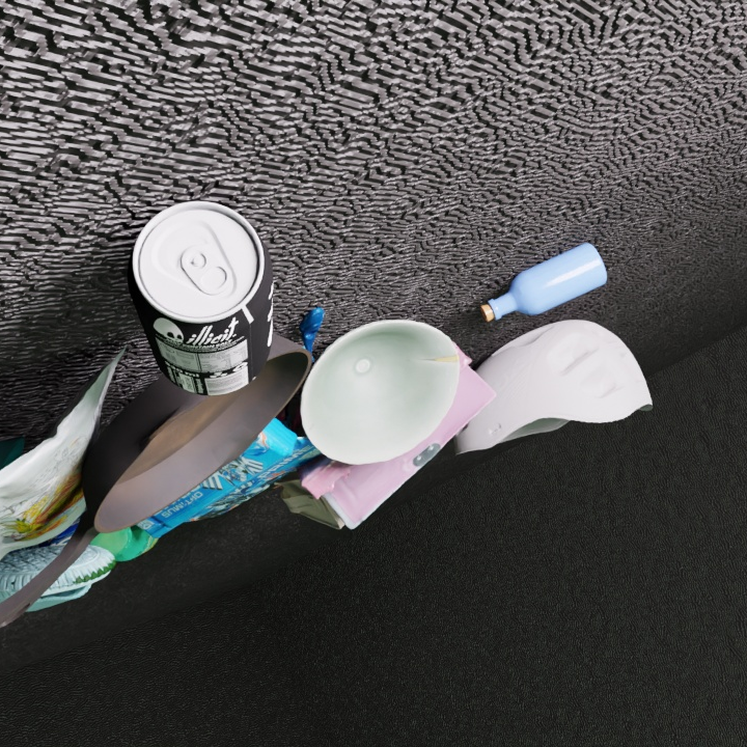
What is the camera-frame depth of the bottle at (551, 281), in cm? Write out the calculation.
Edge pixels: (483, 314), (602, 260)
Actual span across the line of sight: about 13.7 cm
Span in the image = sqrt((602 - 483)^2 + (314 - 260)^2) = 131 px
Focal length: about 950 px
Depth = focal length * actual span / span in the image = 950 * 13.7 / 131 = 99.4 cm
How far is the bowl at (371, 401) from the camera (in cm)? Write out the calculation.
Edge pixels: (301, 392), (456, 392)
Actual span across the line of sight: about 16.0 cm
Span in the image = 456 - 301 = 155 px
Depth = focal length * actual span / span in the image = 950 * 16.0 / 155 = 98.1 cm
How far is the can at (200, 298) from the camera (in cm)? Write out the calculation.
Edge pixels: (200, 201), (200, 395)
Actual span across the line of sight: about 11.8 cm
Span in the image = 395 - 201 = 194 px
Depth = focal length * actual span / span in the image = 950 * 11.8 / 194 = 57.8 cm
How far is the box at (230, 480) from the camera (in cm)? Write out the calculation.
Edge pixels: (152, 537), (291, 429)
Actual span across the line of sight: about 18.9 cm
Span in the image = sqrt((291 - 152)^2 + (537 - 429)^2) = 176 px
Depth = focal length * actual span / span in the image = 950 * 18.9 / 176 = 102.0 cm
